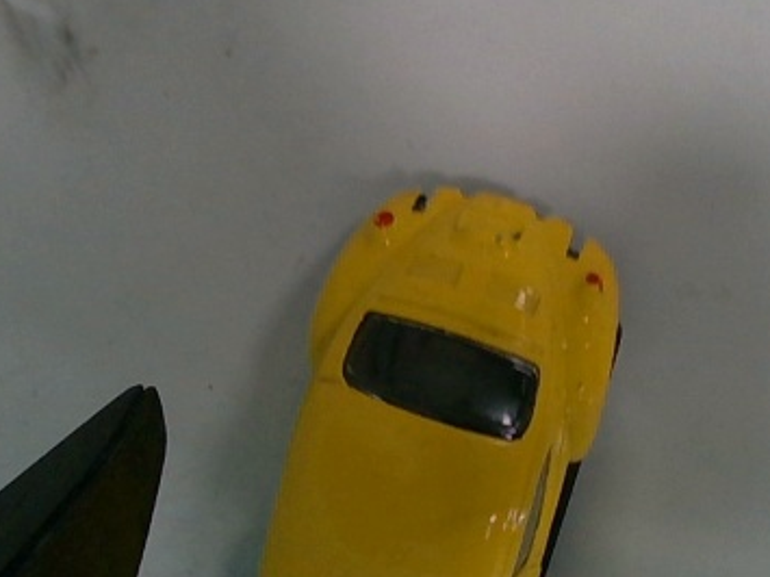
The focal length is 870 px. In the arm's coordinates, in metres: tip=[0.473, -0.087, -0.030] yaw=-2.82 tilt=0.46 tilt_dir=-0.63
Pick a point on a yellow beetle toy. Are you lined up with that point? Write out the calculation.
Yellow beetle toy: at (432, 491)
Going straight down, the gripper lands at: (515, 356)
Offset right in the picture ≈ -0.009 m
Offset up in the picture ≈ -0.017 m
Picture right, in the arm's axes = (cos(yaw), sin(yaw)) = (cos(-2.82), sin(-2.82)) = (-0.949, -0.316)
Picture up, in the arm's axes = (-sin(yaw), cos(yaw)) = (0.316, -0.949)
Move = offset right × picture right + offset up × picture up = -0.009 × (-0.949, -0.316) + (-0.017) × (0.316, -0.949) = (0.003, 0.019) m
Goal = tip + move = (0.473, -0.087) + (0.003, 0.019) = (0.476, -0.068) m
Distance to move = √(0.003² + 0.019²) = 0.019 m
Lined up (within 0.02 m)? 0.019 < 0.02, so yes
